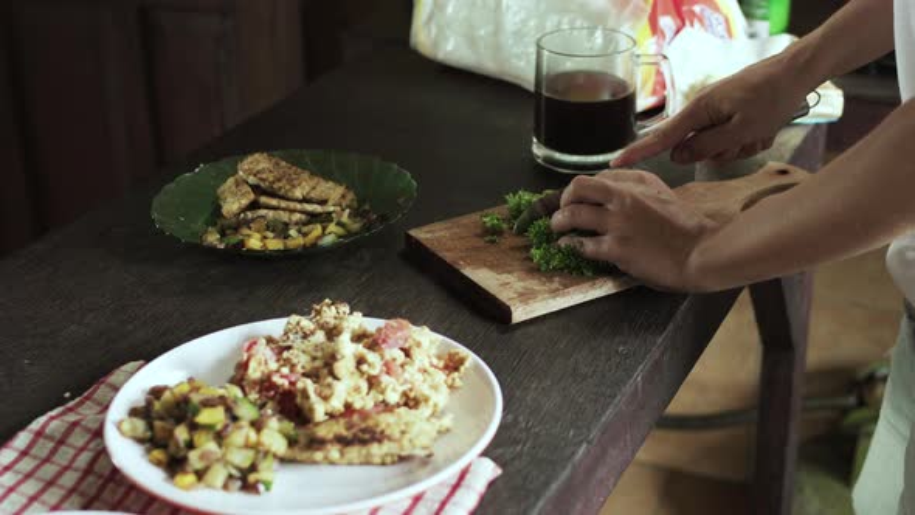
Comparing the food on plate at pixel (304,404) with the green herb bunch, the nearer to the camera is the food on plate.
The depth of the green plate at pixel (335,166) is 1.47 metres.
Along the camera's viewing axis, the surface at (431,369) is 1.16 metres out.
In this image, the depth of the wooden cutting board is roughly 1.30 metres.
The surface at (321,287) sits 1.34 metres from the camera.
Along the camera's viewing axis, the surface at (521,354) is 1.25 metres out.
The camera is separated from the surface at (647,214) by 1.31 metres.
